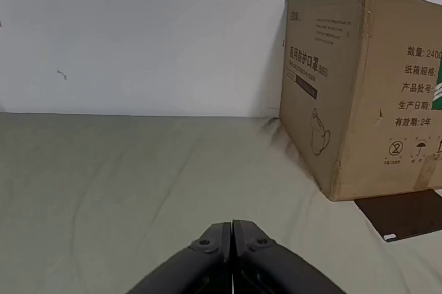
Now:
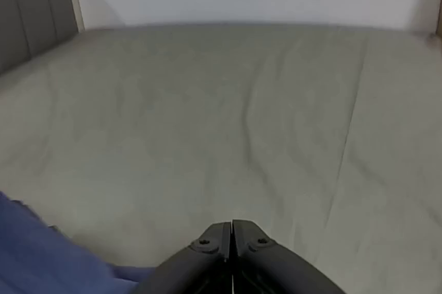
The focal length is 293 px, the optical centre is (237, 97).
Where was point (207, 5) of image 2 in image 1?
[73, 97]
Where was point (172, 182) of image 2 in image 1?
[21, 266]
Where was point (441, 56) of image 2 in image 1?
[269, 144]
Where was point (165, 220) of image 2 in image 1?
[16, 292]
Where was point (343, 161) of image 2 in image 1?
[139, 253]
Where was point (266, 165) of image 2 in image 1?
[84, 255]
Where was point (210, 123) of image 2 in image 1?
[52, 221]
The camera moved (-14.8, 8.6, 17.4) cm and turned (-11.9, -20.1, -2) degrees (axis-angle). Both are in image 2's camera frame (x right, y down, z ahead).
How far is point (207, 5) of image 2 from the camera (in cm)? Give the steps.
In image 1: (73, 97)
Lens distortion: too large to triangulate
Estimated depth ≈ 108.6 cm
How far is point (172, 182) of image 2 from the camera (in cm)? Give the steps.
In image 1: (21, 266)
Lens distortion: too large to triangulate
Estimated depth ≈ 35.9 cm
